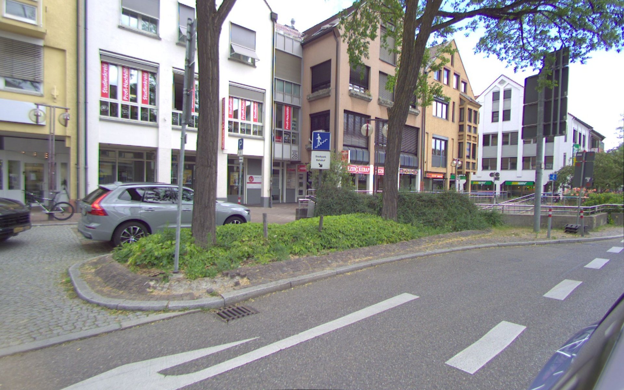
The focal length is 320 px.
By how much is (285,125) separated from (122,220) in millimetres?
16149

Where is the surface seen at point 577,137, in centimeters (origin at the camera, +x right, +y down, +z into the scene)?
(3456, -663, 4136)

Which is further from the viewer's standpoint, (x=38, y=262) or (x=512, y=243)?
(x=512, y=243)

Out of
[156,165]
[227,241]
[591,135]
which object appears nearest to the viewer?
[227,241]

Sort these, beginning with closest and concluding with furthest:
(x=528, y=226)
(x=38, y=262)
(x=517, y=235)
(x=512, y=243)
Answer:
1. (x=38, y=262)
2. (x=512, y=243)
3. (x=517, y=235)
4. (x=528, y=226)

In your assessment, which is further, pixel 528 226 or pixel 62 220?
pixel 528 226

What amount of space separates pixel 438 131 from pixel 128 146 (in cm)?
2466

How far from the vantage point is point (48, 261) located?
6.85 meters

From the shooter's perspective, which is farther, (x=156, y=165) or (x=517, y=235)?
(x=156, y=165)

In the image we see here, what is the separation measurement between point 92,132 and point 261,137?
346 inches

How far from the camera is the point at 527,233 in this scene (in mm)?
10969

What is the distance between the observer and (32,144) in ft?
48.6

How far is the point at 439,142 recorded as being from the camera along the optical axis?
1244 inches

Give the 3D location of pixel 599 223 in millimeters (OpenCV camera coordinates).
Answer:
(11821, 1253, 13079)

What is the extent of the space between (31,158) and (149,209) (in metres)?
11.8

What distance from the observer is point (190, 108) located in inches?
200

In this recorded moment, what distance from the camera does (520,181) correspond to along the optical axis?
43541mm

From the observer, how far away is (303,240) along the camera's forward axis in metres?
7.04

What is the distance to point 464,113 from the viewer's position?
1239 inches

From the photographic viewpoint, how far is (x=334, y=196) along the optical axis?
1248 cm

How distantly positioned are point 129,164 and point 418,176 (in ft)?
72.4

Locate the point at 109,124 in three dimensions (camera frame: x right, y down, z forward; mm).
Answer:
(-9102, -2956, 14792)

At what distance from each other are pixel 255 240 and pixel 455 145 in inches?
1169
